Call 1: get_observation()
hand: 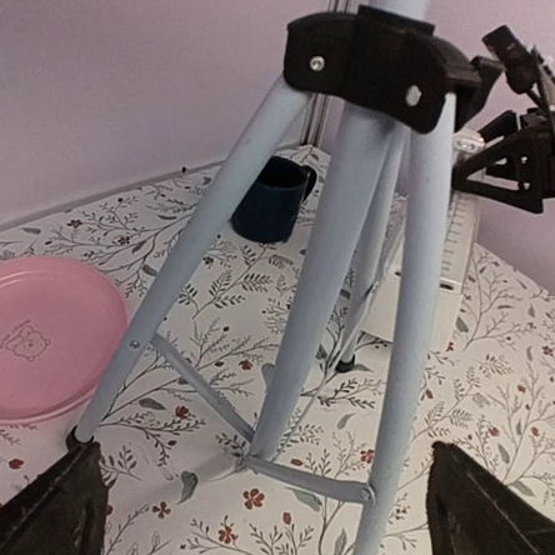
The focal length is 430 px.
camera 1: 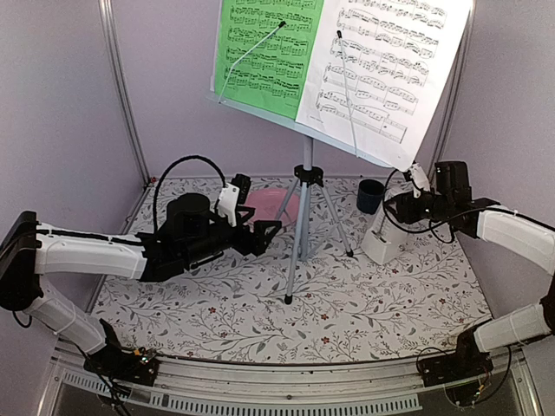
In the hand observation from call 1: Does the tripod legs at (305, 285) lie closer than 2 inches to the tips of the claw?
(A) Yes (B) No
B
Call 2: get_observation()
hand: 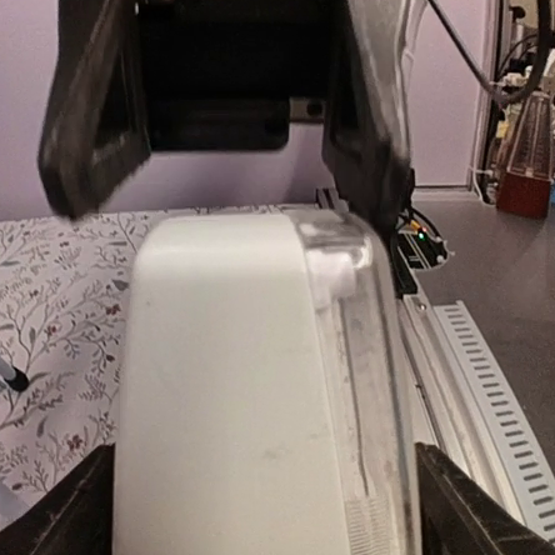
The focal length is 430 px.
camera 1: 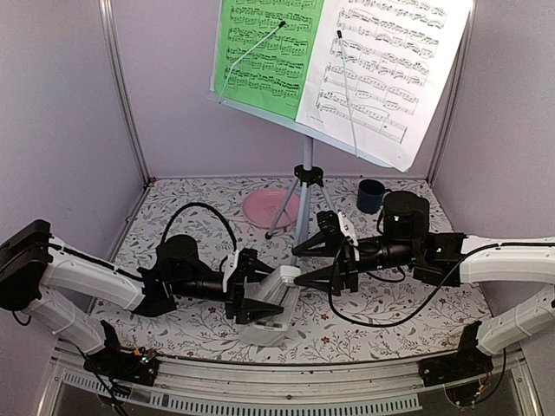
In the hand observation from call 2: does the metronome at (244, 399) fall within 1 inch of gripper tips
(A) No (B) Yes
A
